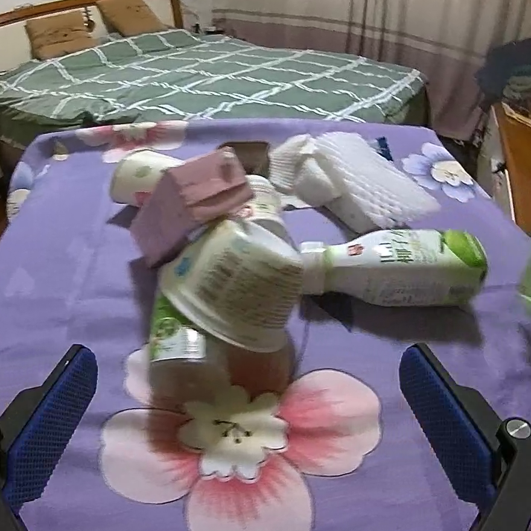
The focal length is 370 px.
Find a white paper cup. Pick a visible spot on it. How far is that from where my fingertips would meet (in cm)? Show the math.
Where the fingertips would meet: at (242, 344), depth ≈ 13.1 cm
White paper cup: at (238, 282), depth ≈ 20.4 cm
Ahead = object depth − fingertip depth = 20.4 − 13.1 = 7.3 cm
Right of the fingertips ≈ -0.2 cm
Down from the fingertips ≈ -1.6 cm
Distance = √(ahead² + right² + down²) = √(7.3² + (-0.2)² + (-1.6)²) = 7.5 cm
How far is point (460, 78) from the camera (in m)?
2.328
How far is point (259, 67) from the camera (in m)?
1.741
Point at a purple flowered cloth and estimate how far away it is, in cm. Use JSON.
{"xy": [335, 516], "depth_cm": 15.9}
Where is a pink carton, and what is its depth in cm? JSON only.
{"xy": [204, 189], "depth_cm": 21.7}
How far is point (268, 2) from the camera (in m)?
2.838
